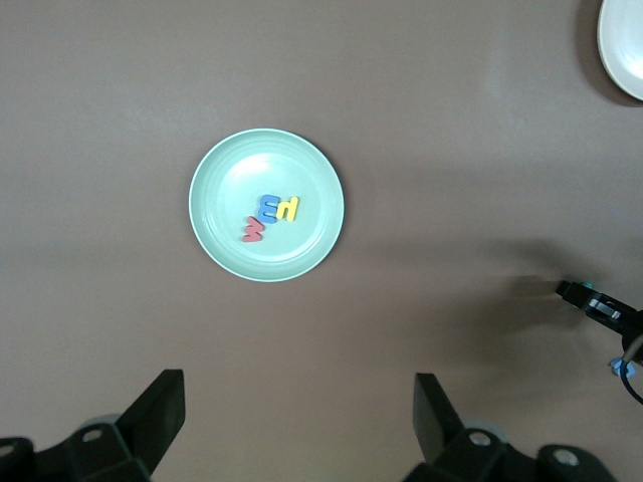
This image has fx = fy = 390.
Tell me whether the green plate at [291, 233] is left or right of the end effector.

Left, as far as I can tell.

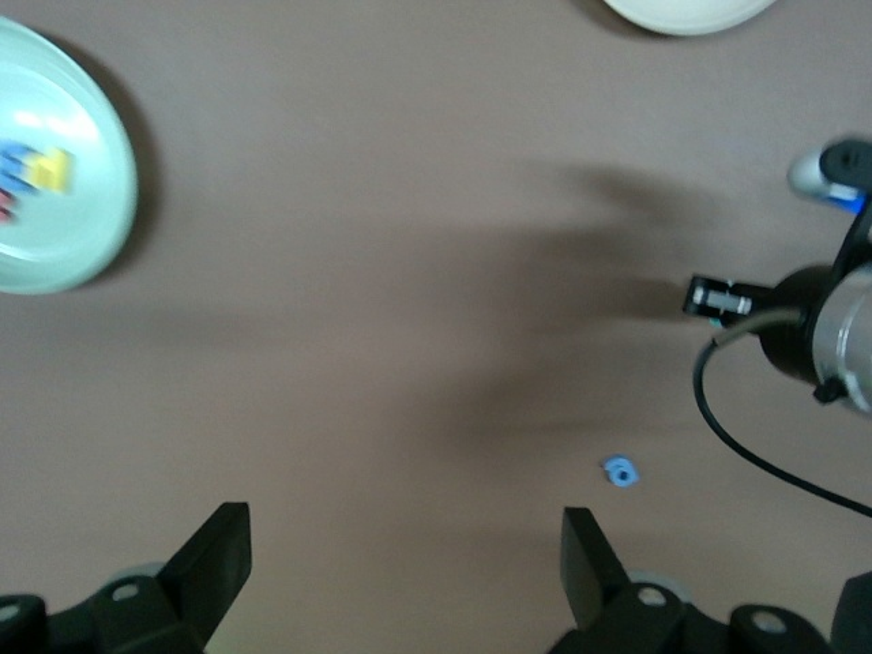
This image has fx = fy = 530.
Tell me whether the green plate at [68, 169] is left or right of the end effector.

Left, as far as I can tell.

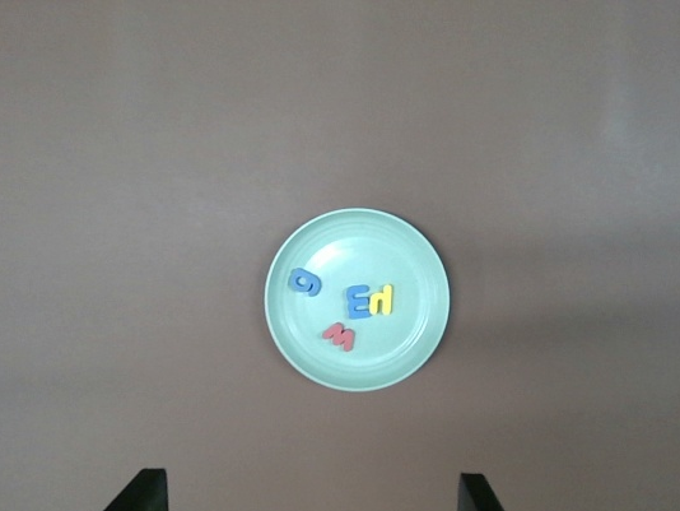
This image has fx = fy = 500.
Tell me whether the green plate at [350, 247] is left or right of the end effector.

Right, as far as I can tell.

